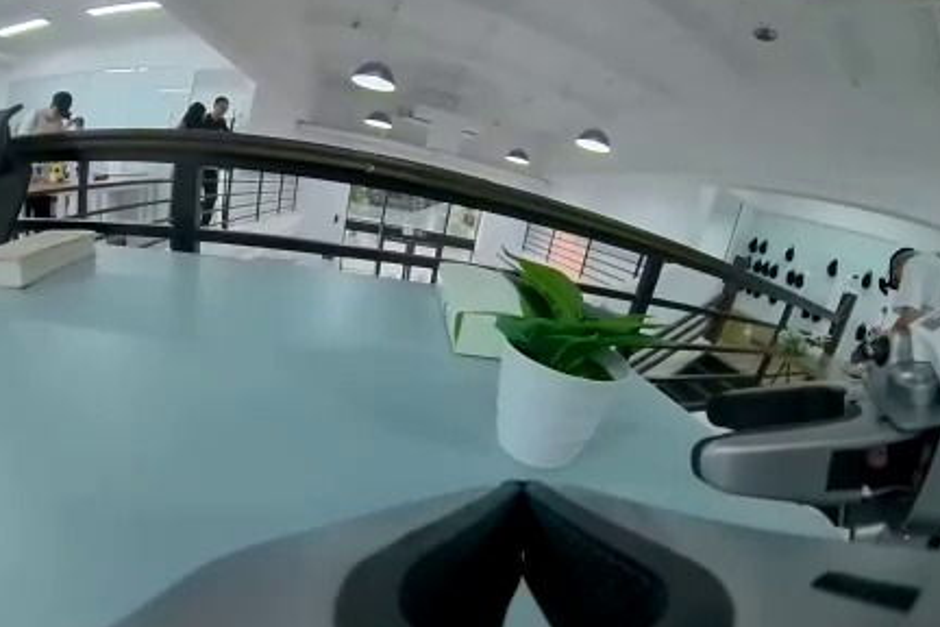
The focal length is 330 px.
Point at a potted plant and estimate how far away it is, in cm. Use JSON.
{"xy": [540, 408], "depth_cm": 22.9}
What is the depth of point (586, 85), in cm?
449.7
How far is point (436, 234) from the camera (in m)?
7.586
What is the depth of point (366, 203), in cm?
686.9
